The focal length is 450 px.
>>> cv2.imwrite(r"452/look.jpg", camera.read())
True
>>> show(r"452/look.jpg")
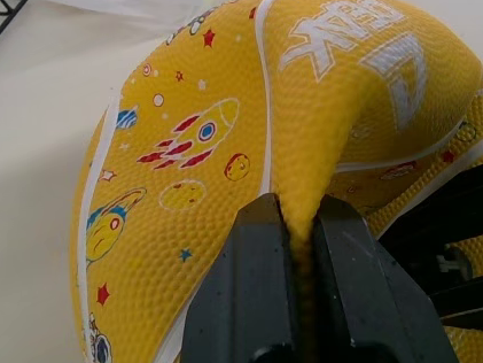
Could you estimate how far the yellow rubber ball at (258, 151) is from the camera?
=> Roughly 105 millimeters from the viewpoint.
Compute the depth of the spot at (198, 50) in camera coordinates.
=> I'd estimate 135 millimeters.
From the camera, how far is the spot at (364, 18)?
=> Roughly 97 millimeters.
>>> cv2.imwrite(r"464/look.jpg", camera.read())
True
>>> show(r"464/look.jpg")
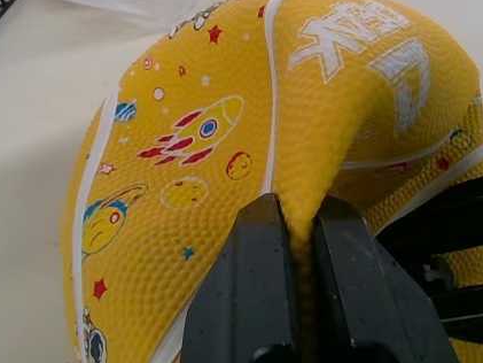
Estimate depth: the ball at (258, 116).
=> Close to 115 millimeters.
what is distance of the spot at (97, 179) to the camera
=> About 145 millimeters from the camera.
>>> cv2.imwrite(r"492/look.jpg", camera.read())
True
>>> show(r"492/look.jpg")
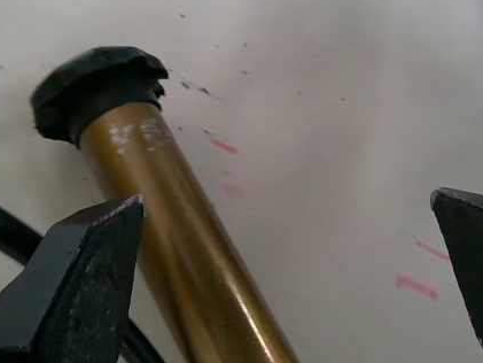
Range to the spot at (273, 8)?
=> Approximately 223 millimeters.
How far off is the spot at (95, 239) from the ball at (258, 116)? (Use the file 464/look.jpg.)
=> Straight line: 54 millimeters.
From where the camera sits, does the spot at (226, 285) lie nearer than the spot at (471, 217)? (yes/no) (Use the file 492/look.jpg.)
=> No.
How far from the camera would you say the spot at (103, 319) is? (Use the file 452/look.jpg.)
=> Maybe 110 millimeters.
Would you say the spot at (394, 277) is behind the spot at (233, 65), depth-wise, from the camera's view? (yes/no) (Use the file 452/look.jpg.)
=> No.
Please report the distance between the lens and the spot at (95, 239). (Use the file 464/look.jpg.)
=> Close to 122 millimeters.
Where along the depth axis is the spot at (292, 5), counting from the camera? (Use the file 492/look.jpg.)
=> It's about 228 millimeters away.
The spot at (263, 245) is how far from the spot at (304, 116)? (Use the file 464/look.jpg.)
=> Estimated: 27 millimeters.
